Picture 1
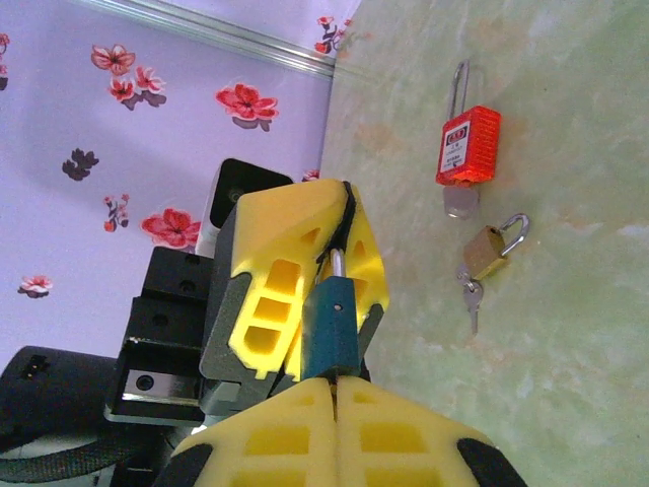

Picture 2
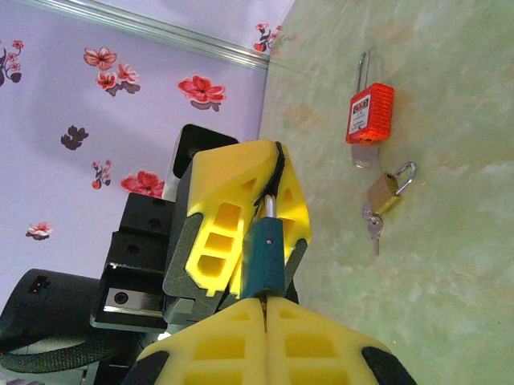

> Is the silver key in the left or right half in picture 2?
Right.
